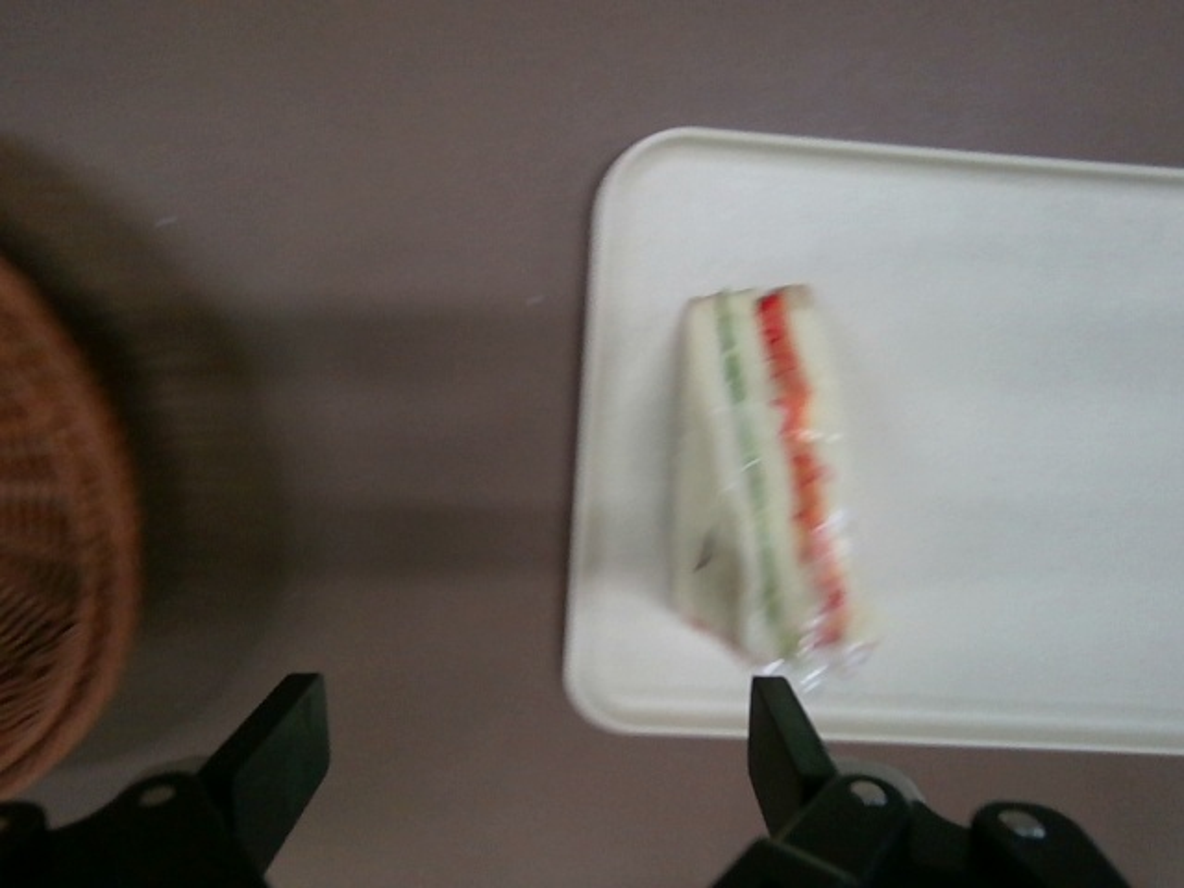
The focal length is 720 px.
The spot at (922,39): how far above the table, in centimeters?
0.0 cm
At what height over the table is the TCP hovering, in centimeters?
15.9 cm
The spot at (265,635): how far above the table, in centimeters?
0.0 cm
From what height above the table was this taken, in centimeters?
30.2 cm
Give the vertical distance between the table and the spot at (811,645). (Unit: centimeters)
7.4 cm
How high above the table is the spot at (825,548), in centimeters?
6.1 cm
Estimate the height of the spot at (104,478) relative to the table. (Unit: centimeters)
5.8 cm
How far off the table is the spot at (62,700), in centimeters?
5.5 cm
